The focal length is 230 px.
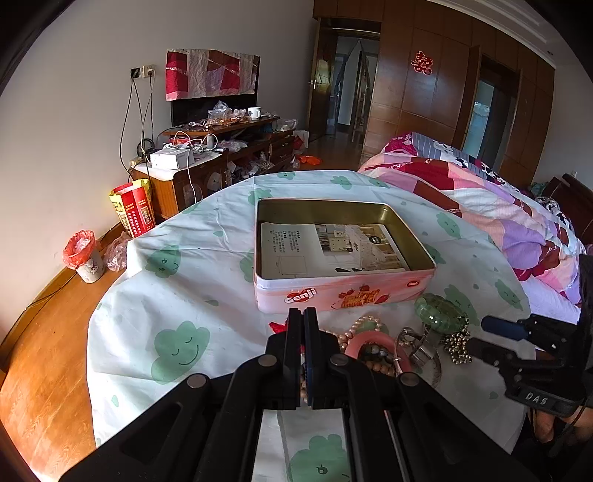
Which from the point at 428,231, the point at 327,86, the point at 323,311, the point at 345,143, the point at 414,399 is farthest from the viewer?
the point at 345,143

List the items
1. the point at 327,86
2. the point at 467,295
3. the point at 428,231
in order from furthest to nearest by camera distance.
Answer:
the point at 327,86, the point at 428,231, the point at 467,295

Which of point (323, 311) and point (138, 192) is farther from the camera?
point (138, 192)

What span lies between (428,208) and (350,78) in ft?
16.284

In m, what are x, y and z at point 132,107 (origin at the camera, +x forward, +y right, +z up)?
(0.845, -0.975, 0.866)

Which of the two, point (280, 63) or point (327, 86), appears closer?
point (280, 63)

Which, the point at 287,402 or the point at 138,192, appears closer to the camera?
the point at 287,402

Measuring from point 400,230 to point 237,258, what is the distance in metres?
0.221

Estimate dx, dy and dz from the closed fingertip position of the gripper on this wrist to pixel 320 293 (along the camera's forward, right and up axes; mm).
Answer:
(76, 20, 0)

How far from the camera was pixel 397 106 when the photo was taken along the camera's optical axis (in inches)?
90.30

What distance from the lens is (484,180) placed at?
71.2cm

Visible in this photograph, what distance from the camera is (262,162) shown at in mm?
1745

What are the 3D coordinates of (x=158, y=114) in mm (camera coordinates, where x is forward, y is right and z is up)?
(1041, -899, 898)

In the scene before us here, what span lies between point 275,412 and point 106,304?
0.672ft

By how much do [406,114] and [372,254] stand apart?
300.3 centimetres

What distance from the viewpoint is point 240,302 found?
219 millimetres

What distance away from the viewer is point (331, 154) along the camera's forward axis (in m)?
2.844

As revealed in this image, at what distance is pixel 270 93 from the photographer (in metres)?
1.925

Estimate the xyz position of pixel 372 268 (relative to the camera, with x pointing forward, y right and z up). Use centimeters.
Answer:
(27.8, 9.3, -1.6)

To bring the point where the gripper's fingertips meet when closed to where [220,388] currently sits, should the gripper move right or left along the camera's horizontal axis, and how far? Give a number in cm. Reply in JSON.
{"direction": "left", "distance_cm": 2.7}

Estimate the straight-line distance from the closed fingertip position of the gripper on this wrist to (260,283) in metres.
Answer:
0.070

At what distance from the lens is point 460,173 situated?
0.730 m

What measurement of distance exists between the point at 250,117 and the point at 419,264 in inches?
61.49

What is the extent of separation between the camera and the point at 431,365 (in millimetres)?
178

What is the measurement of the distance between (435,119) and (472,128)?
42.25 inches

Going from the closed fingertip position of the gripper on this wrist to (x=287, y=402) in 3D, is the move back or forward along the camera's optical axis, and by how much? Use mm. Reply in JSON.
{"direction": "back", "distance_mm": 67}

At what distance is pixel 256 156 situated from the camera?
5.515 ft
